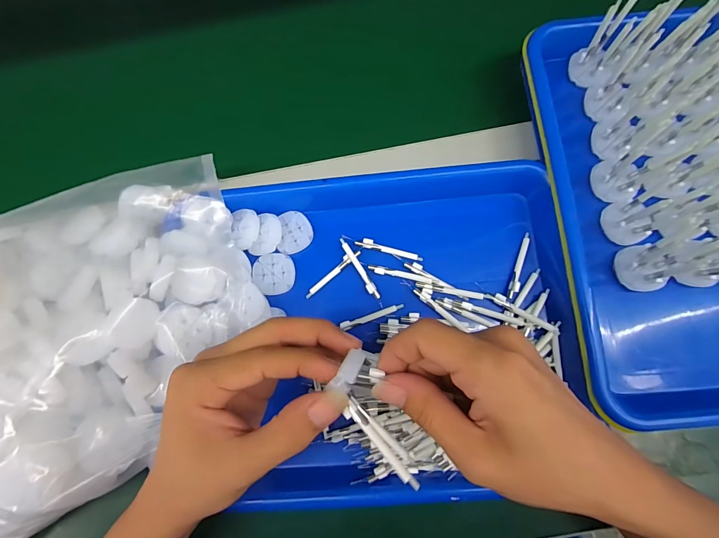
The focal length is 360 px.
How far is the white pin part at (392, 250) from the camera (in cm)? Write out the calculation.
Endpoints: (355, 241), (422, 260)
True span ≈ 6.0 cm
Span in the image = √((422 − 355)² + (260 − 241)²) = 70 px
Depth = focal length × true span ÷ span in the image = 360 × 6.0 ÷ 70 = 30.9 cm
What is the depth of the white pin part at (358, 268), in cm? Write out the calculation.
Endpoints: (340, 238), (377, 299)
True span ≈ 6.0 cm
Span in the image = √((377 − 340)² + (299 − 238)²) = 71 px
Depth = focal length × true span ÷ span in the image = 360 × 6.0 ÷ 71 = 30.4 cm
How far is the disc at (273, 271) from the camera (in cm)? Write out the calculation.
Endpoints: (251, 274), (295, 274)
True span ≈ 3.7 cm
Span in the image = 295 − 251 = 44 px
Depth = focal length × true span ÷ span in the image = 360 × 3.7 ÷ 44 = 30.3 cm
